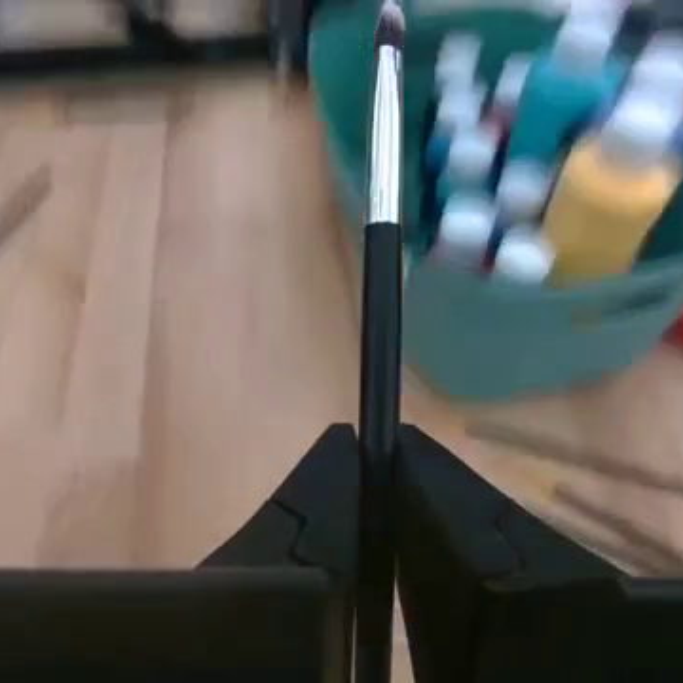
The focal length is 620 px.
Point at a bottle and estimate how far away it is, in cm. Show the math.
Location: (621, 173)
Edges: (565, 167), (657, 219)
Apparent span = sqrt((657 - 565)^2 + (219 - 167)^2) = 106 px
Actual span: about 4.8 cm
Distance = focal length * actual span / apparent span = 620 * 4.8 / 106 = 28.1 cm
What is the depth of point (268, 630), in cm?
3.5
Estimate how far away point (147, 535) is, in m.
0.318
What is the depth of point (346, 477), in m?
0.081
